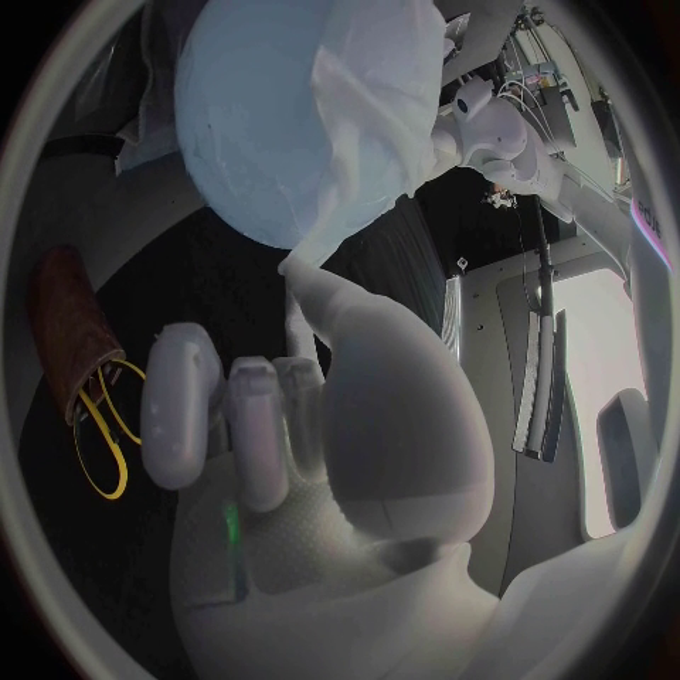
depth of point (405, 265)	146 centimetres
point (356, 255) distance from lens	103 centimetres
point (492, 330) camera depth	148 centimetres
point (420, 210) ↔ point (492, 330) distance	140 centimetres
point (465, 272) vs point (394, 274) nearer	Point (394, 274)
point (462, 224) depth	188 centimetres
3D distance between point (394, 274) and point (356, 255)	42 centimetres
